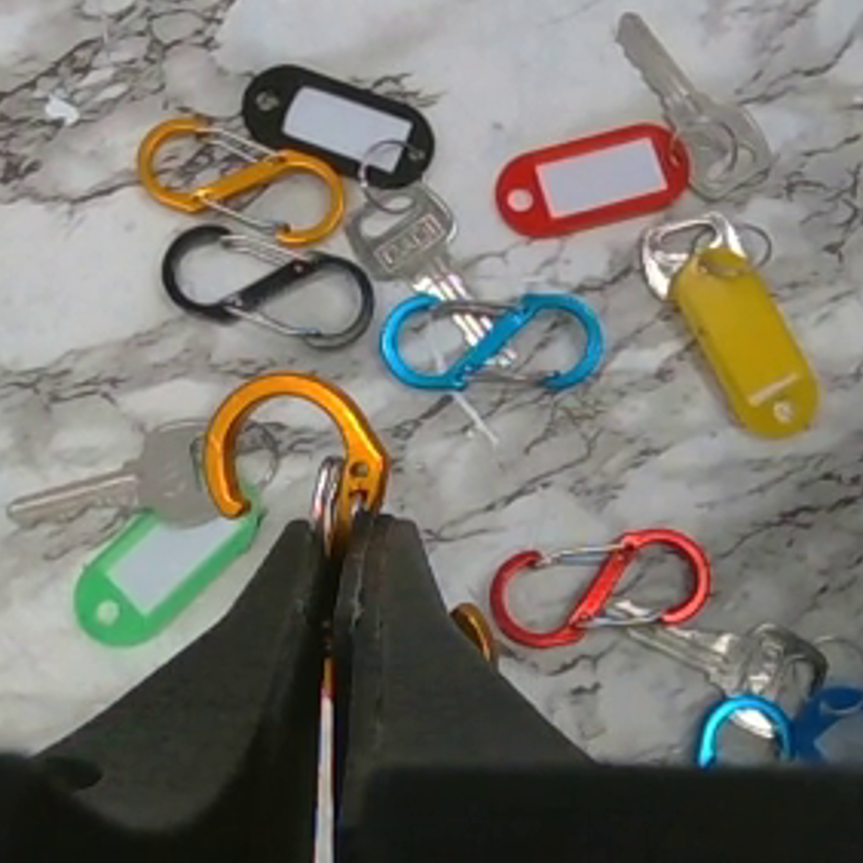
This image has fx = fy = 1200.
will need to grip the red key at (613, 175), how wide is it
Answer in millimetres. About 22 mm
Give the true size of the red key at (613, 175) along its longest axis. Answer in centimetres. About 4.8 cm
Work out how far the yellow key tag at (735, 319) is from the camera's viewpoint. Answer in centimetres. About 28.6 cm
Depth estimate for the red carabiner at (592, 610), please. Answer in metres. About 0.273 m
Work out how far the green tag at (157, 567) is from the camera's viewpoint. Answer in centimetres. About 27.2 cm
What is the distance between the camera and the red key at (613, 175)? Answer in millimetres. About 294 mm
